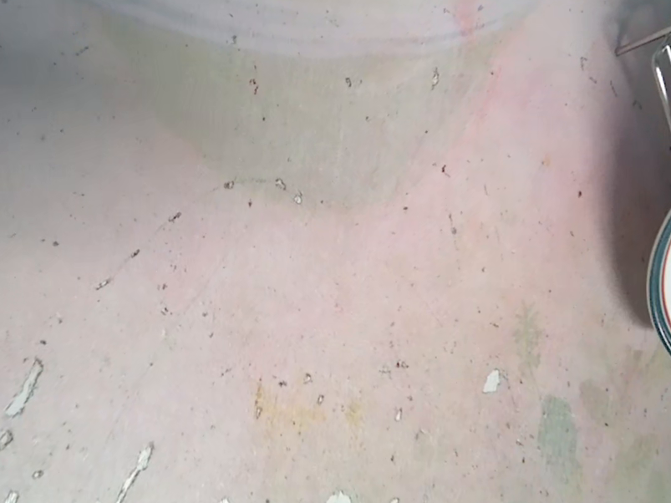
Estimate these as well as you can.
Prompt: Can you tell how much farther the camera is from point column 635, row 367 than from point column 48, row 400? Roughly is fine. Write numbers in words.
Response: two hundred eleven millimetres

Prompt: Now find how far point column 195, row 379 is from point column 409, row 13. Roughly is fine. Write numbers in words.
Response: one hundred sixty-two millimetres

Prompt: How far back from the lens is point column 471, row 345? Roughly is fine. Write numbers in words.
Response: two hundred seventy-eight millimetres

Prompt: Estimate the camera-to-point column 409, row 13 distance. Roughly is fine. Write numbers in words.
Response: two hundred thirty-eight millimetres

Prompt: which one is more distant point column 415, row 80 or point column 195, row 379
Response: point column 415, row 80

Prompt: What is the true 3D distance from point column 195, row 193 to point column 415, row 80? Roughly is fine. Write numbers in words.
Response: one hundred eleven millimetres

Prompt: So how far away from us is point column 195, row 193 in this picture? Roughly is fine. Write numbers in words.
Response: one hundred eighty-five millimetres

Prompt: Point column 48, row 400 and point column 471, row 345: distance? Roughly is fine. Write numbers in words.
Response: one hundred eighty-nine millimetres

